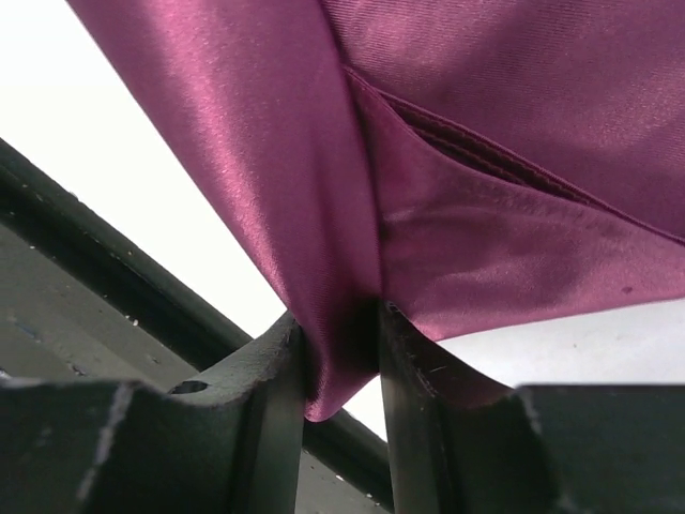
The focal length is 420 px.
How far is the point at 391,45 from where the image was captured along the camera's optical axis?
0.113 m

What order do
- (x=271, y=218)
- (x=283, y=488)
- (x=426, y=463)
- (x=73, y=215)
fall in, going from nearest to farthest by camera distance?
(x=426, y=463), (x=283, y=488), (x=271, y=218), (x=73, y=215)

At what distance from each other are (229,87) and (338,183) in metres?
0.038

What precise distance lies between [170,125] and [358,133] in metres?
0.051

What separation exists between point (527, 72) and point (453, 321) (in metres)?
0.084

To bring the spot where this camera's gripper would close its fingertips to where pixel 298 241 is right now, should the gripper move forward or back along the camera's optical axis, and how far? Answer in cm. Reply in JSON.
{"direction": "back", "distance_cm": 3.1}

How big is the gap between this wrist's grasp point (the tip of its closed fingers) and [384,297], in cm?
1.6

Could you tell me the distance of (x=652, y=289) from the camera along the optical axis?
0.129 meters

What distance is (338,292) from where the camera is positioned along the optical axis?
0.427 feet

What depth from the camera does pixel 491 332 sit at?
0.159m

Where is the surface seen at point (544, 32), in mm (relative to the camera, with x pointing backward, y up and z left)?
(-102, 54, -49)

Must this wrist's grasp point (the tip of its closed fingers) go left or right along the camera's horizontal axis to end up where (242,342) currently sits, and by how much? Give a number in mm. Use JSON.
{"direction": "left", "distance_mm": 46}

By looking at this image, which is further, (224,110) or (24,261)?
(24,261)

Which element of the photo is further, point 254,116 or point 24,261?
point 24,261

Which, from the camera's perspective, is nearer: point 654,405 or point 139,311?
point 654,405

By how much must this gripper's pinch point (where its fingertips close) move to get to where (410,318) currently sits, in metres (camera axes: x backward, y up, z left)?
(-0.005, -0.007, -0.025)

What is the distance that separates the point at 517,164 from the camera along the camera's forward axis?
118 mm

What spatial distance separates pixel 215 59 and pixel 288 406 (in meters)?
0.081

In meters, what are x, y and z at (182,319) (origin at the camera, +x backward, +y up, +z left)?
(-0.201, -0.032, 0.077)

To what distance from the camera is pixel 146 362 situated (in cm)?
21.4

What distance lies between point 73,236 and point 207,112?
0.132 m

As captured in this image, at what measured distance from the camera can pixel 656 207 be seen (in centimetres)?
11.8

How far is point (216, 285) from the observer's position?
0.179 metres

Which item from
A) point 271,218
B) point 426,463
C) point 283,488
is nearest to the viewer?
point 426,463

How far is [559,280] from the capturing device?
134mm

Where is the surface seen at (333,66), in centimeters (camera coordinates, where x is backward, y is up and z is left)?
(-11.2, 4.9, 0.3)

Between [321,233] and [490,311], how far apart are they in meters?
0.068
